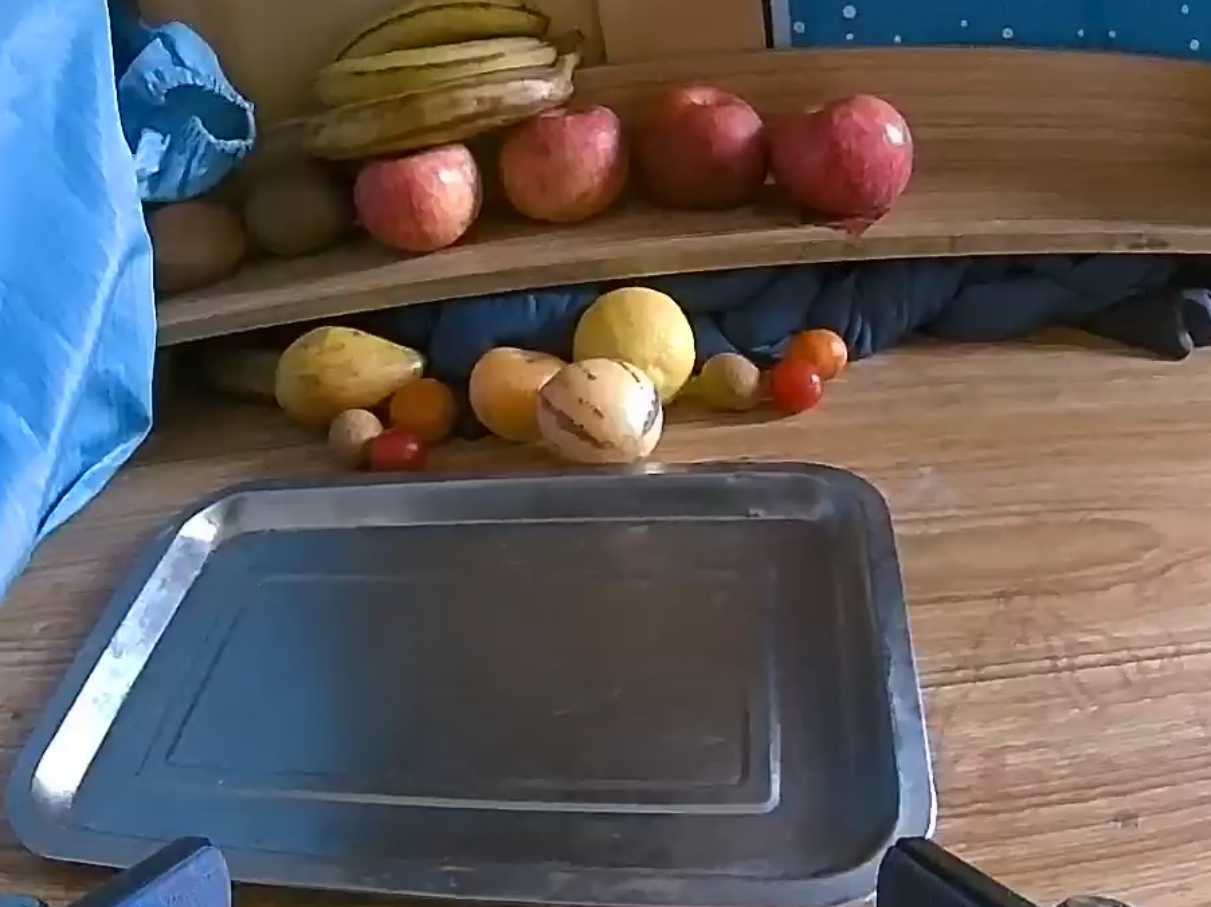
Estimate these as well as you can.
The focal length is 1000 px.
<question>If I drag the yellow-green mango straight away from the striped round melon, which way does it move in the image, right or left?</question>
<answer>left</answer>
<question>If I drag the yellow-green mango straight away from the striped round melon, which way does it move in the image, left or right?</question>
<answer>left</answer>
<question>If the camera pans left, will the metal tray at (x=909, y=702) drift toward the middle of the frame?</question>
<answer>no</answer>
